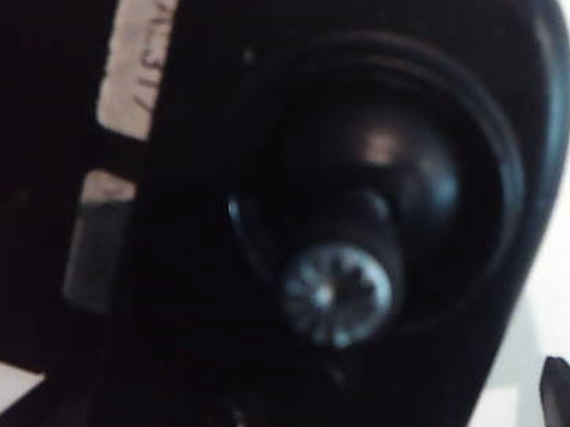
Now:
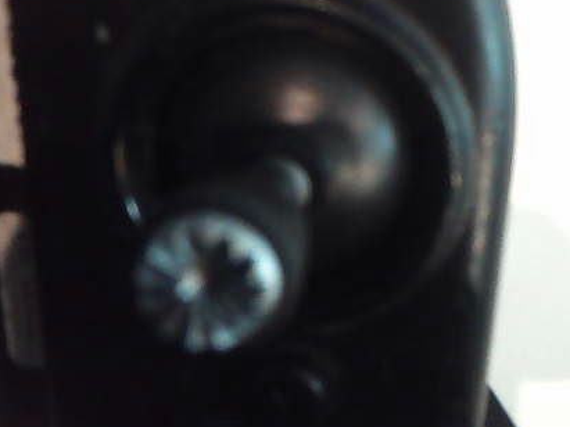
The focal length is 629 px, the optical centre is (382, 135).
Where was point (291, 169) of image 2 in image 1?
moved
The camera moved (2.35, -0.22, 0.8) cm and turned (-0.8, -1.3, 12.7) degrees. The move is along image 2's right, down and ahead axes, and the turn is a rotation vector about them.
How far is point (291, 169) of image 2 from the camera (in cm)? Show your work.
Same point in image 1: it moved, so can't triangulate
Depth by eye ≈ 5.9 cm
